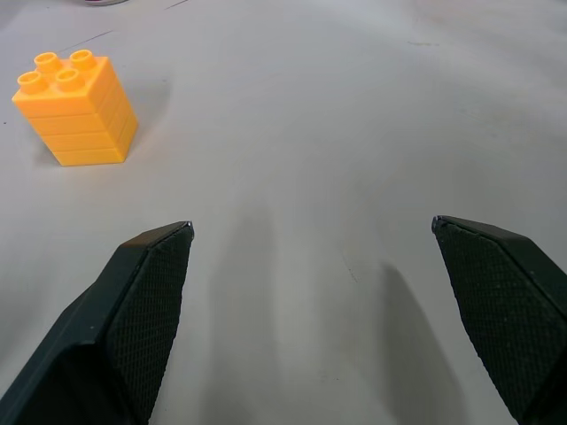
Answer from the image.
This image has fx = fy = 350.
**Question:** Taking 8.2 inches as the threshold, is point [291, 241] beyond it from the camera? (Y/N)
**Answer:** N.

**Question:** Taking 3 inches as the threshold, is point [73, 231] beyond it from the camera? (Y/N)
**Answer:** Y.

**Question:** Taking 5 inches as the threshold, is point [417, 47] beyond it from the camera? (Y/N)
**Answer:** Y.

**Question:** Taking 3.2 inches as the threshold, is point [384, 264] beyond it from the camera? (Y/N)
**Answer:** Y.

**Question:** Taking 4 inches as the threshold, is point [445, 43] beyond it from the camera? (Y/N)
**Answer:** Y.

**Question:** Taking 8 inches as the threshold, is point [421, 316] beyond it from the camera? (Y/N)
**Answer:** N.

